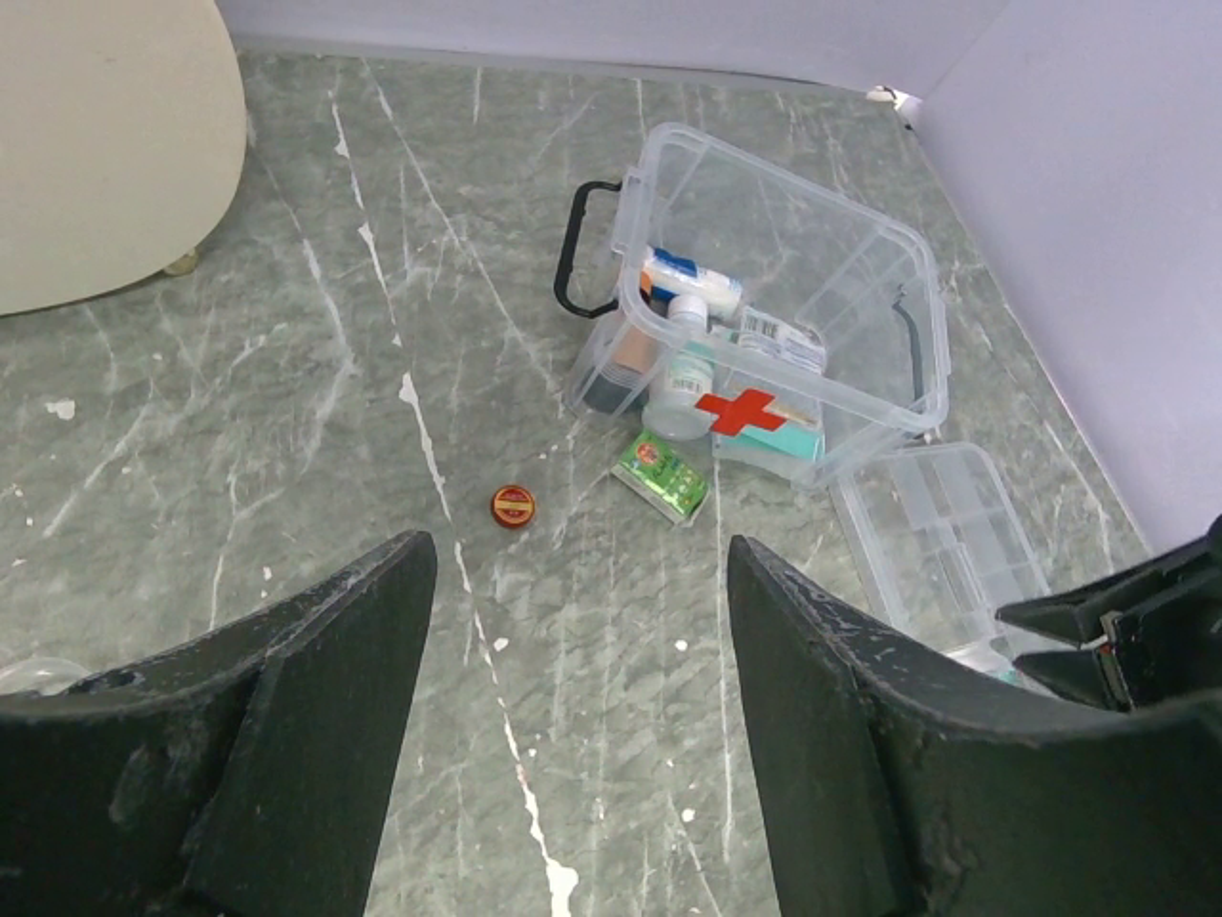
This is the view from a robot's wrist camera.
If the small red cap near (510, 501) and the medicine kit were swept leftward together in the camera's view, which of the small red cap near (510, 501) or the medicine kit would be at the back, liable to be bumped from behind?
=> the medicine kit
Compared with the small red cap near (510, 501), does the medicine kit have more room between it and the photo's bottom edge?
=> yes
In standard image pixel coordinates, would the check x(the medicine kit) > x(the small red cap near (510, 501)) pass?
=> yes
